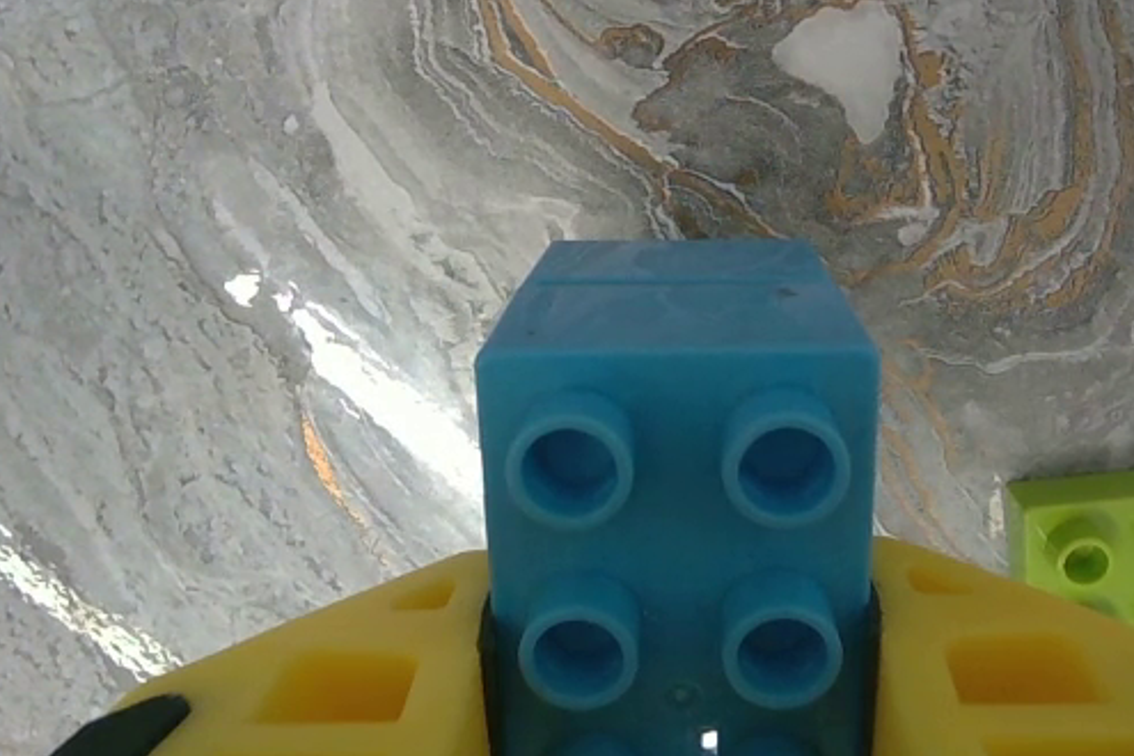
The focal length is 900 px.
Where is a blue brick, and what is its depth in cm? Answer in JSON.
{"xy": [679, 390], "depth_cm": 7.0}
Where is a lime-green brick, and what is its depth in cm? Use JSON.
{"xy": [1123, 544], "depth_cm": 14.5}
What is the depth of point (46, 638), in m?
0.17
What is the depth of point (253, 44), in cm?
14.2
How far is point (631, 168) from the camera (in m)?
0.14
